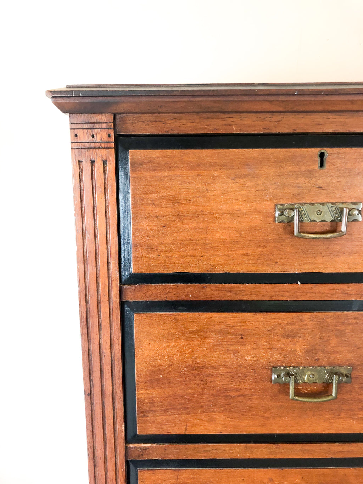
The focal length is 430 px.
The direct distance between the antique brass hardware at (311, 378) and the point at (123, 114) works out to 46.3 cm.
The photo places the antique brass hardware at (311, 378) at a depth of 62.6 cm.
Measured point to point, the point at (241, 380) and the point at (155, 98) are 41.8 cm apart.
From the lens, the point at (94, 220) is about 61.4 cm away.
The distance from the camera to the point at (123, 114) is 59.9 cm.
The estimated depth of the point at (241, 380) from the camera is 63.4 cm.
The camera is separated from the point at (155, 98) by 57.3 cm.
